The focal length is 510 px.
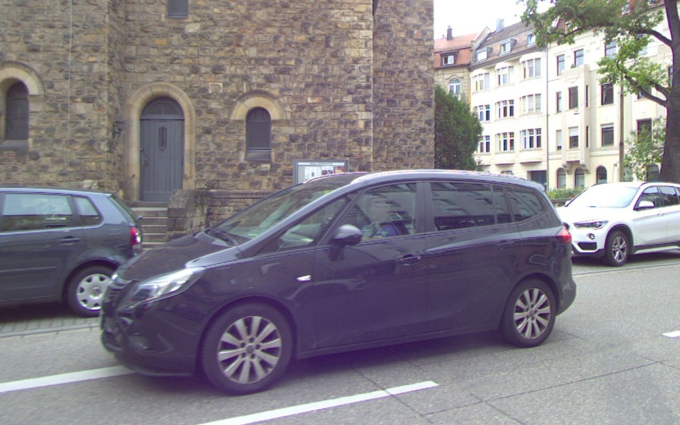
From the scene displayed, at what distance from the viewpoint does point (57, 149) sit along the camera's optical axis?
40.4 ft

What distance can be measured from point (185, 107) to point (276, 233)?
10.7 meters

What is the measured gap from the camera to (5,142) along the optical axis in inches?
489

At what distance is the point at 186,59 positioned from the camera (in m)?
13.3

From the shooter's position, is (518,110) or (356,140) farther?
(518,110)

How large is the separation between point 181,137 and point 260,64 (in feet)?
9.36

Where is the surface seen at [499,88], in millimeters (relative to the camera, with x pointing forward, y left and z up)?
(55875, -17818, 13254)

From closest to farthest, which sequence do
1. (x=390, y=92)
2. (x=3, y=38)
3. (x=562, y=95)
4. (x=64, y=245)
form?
(x=64, y=245) → (x=3, y=38) → (x=390, y=92) → (x=562, y=95)

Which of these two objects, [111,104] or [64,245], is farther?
[111,104]

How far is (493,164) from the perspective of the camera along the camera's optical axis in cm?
5790

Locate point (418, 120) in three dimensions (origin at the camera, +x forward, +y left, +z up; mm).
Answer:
(16738, -2617, 2931)

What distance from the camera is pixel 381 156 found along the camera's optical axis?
16773 mm

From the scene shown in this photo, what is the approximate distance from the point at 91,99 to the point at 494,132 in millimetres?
50900

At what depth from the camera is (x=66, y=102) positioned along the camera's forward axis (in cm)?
1231

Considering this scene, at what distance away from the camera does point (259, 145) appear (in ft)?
48.8

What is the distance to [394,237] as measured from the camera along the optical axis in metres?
4.28

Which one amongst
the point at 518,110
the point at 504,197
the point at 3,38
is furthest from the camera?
the point at 518,110

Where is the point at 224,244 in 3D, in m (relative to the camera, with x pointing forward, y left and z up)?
(3.98, 0.89, -0.24)

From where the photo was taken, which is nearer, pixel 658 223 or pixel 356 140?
pixel 658 223

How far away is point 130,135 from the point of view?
13421 mm

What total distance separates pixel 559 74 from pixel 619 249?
43848 millimetres

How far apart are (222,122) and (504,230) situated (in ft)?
33.3

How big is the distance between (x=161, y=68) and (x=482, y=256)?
11.3m
